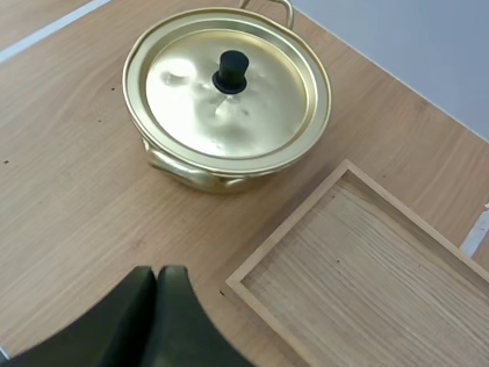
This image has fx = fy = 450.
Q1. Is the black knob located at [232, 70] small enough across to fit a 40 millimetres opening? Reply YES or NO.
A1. YES.

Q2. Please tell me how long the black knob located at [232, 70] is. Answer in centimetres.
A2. Estimated 3.4 centimetres.

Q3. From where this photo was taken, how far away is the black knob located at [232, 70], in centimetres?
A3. 34.0 centimetres, roughly.

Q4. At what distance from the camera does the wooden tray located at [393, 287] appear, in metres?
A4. About 0.361 metres from the camera.

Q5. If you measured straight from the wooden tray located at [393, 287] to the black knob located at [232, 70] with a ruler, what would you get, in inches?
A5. They're about 8.5 inches apart.

